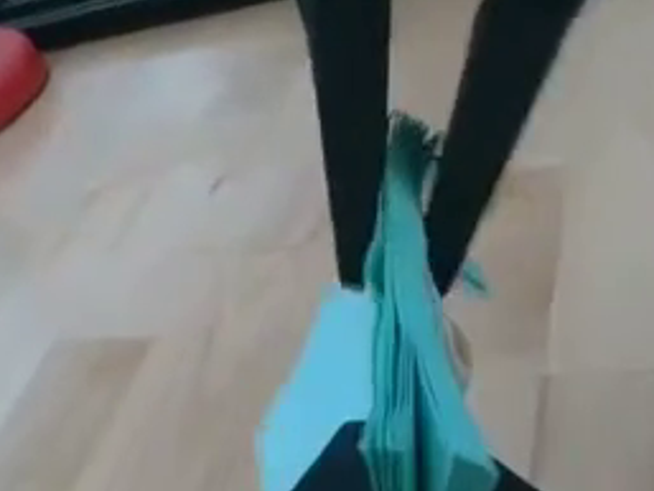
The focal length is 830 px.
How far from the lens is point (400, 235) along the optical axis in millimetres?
108

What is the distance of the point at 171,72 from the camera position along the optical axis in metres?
0.50

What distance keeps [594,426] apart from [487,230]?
93 mm

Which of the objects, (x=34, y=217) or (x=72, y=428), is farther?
(x=34, y=217)

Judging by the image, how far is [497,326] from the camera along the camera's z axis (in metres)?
0.25

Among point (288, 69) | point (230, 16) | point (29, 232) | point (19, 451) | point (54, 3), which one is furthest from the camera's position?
point (54, 3)

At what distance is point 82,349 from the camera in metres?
0.31

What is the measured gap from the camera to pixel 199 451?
248 mm

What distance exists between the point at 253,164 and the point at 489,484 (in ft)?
1.02

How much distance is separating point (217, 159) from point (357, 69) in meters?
0.29

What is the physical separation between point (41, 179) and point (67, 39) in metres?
0.19

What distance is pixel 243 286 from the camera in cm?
30.7

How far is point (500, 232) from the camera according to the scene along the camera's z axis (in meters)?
0.28

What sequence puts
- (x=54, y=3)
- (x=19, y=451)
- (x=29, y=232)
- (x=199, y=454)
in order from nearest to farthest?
(x=199, y=454)
(x=19, y=451)
(x=29, y=232)
(x=54, y=3)

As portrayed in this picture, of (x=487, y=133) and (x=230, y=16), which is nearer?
(x=487, y=133)

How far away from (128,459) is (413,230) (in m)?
0.18

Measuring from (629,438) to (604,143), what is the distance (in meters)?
0.13

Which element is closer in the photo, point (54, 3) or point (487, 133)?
point (487, 133)

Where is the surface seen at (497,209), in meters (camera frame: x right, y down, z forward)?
(0.060, -0.012, 0.293)

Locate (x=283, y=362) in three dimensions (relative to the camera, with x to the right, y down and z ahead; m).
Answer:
(-0.014, 0.038, 0.268)

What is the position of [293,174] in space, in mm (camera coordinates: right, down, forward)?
(-14, -30, 359)

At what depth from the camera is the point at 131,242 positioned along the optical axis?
36.0 cm

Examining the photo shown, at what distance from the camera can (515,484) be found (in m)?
0.08
